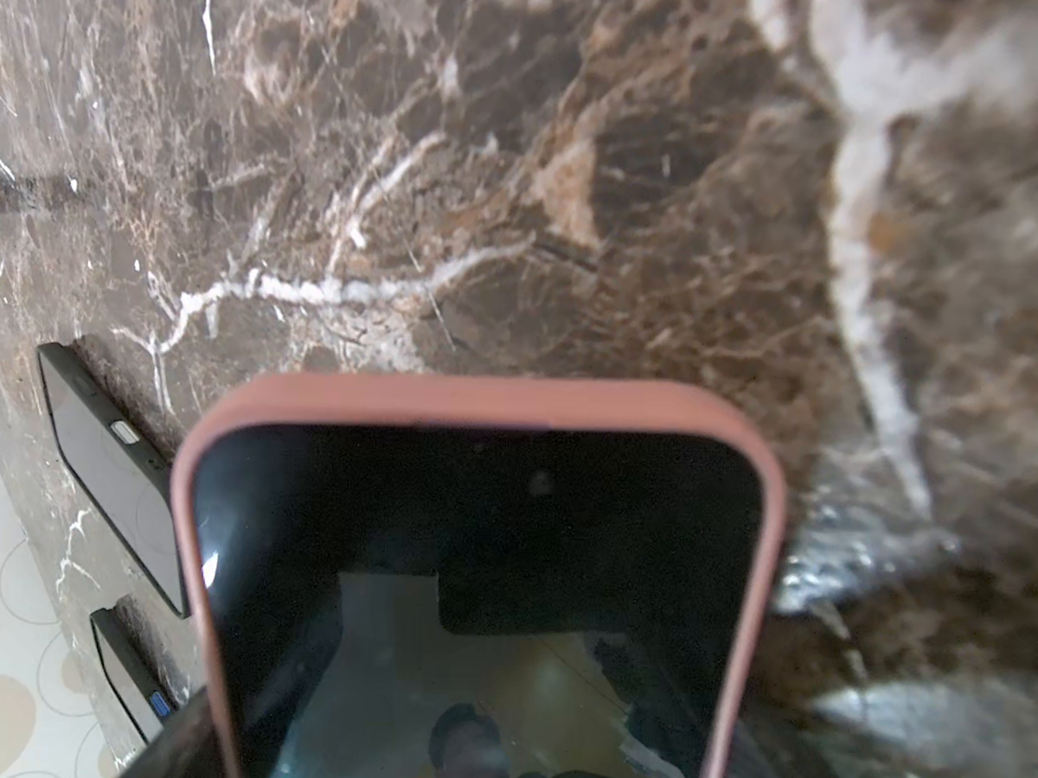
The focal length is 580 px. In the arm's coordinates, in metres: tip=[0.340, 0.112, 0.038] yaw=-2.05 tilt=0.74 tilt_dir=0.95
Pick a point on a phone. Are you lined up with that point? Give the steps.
Phone: pixel (387, 604)
Going straight down, the gripper lands at: (470, 708)
Gap right in the image ≈ -0.002 m
Gap up in the image ≈ 0.028 m
Image right, in the arm's axes = (cos(yaw), sin(yaw)) = (cos(-2.05), sin(-2.05)) = (-0.461, -0.887)
Image up, in the arm's axes = (-sin(yaw), cos(yaw)) = (0.887, -0.461)
Move = gap right · image right + gap up · image up = -0.002 · (-0.461, -0.887) + 0.028 · (0.887, -0.461) = (0.026, -0.011) m
Target = tip + move = (0.340, 0.112) + (0.026, -0.011) = (0.366, 0.101) m
Distance to move = √(0.026² + (-0.011)²) = 0.028 m
Lined up (within 0.02 m)? 0.028 ≥ 0.02, so no
